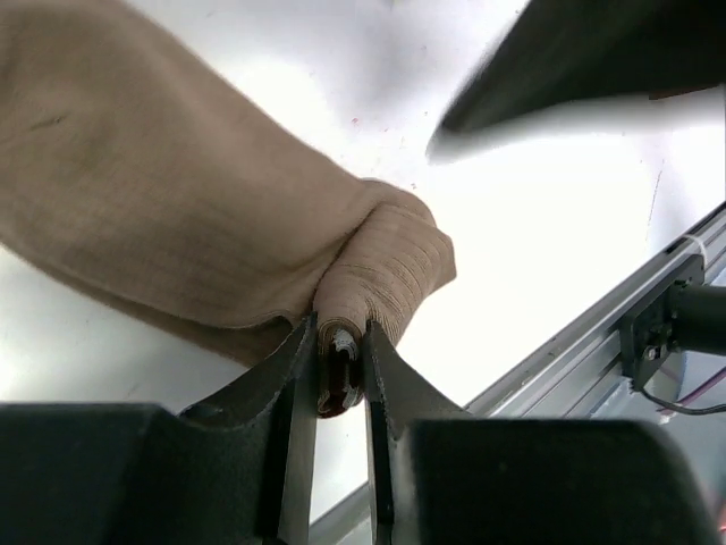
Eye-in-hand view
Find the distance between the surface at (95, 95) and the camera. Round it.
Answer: ~0.12 m
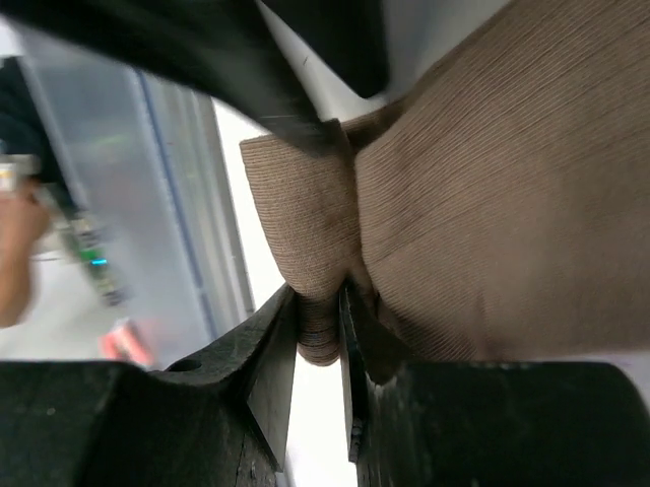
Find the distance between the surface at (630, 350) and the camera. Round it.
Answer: ~0.09 m
